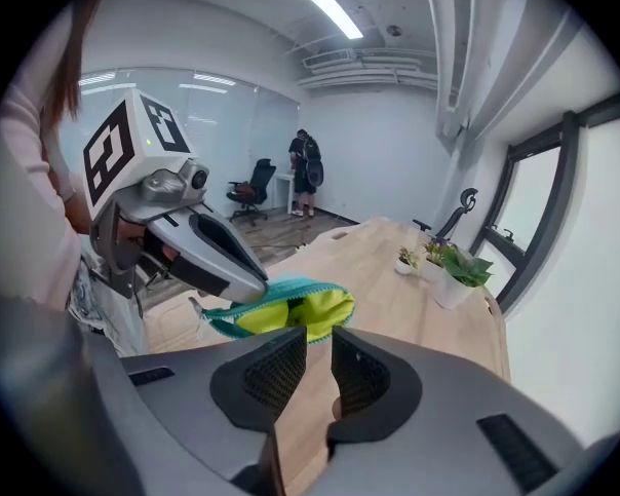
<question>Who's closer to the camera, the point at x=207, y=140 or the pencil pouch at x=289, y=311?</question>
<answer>pencil pouch at x=289, y=311</answer>
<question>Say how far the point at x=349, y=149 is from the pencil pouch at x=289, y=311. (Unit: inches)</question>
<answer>129.0</answer>
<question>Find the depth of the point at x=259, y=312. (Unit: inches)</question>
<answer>5.1</answer>
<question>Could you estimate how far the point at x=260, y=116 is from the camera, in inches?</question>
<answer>92.5</answer>
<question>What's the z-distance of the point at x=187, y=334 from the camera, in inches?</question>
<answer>8.3</answer>
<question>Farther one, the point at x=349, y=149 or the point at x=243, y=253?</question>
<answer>point at x=349, y=149</answer>
